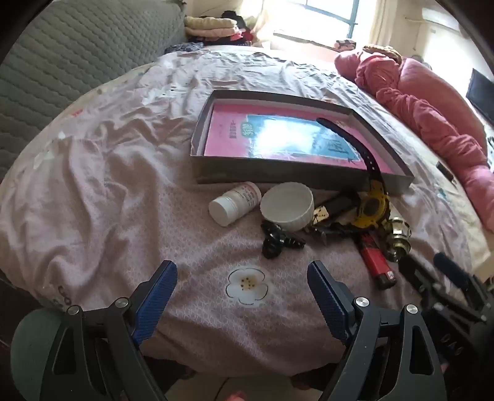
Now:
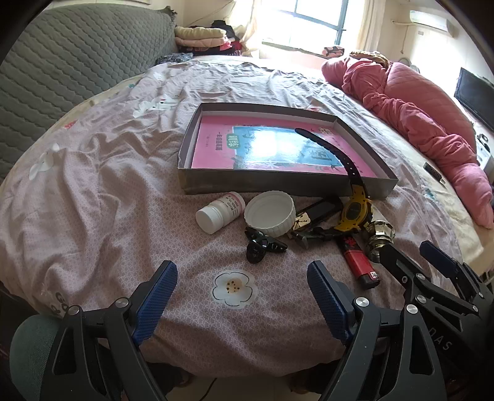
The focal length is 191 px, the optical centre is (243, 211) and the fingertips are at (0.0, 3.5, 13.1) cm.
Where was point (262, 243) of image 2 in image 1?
[279, 237]
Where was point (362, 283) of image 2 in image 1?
[378, 283]
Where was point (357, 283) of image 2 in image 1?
[373, 283]
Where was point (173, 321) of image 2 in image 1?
[183, 320]
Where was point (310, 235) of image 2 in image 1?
[329, 230]
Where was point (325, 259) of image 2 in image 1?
[343, 257]
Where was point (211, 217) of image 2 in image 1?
[225, 208]
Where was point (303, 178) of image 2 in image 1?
[321, 171]
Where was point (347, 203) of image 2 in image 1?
[365, 199]
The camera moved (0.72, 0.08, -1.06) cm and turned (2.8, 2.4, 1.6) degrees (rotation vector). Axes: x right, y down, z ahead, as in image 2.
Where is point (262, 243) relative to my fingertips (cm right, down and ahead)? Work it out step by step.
In image 1: (279, 237)
Lens distortion: small
With the camera's turn undone = (279, 237) rotated by (-2.8, -2.4, -1.6) degrees = (272, 245)
Shift in x = 272 - 262 = 10 px
Pixels from centre = 272 - 243 = 29 px
Depth = (focal length · move right - pixels from centre · move ahead) / shift = (191 · 0.72 - 29 · (-1.06)) / 10 = (137.52 - (-30.74)) / 10 = 168.26 / 10 = 16.8 cm
Right of the camera = (x - centre x) · depth / focal length = (262 - 243) · 16.8 / 191 = 1.7 cm
Down from the camera = (y - centre y) · depth / focal length = (243 - 211) · 16.8 / 191 = 2.8 cm
From the fingertips = (right, down, depth) - fingertips = (1.7, 2.8, 16.8) - (0.0, 3.5, 13.1) = (1.7, -0.7, 3.7) cm
Is that point where the fingertips would close? no
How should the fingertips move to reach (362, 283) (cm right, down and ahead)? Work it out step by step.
In image 1: (378, 283)
Lens distortion: too large to triangulate
Estimated depth ≈ 14.1 cm
Right of the camera ≈ 10.8 cm
Down from the camera ≈ 6.6 cm
From the fingertips = (right, down, depth) - fingertips = (10.8, 6.6, 14.1) - (0.0, 3.5, 13.1) = (10.8, 3.1, 1.0) cm
Is that point where the fingertips would close? no
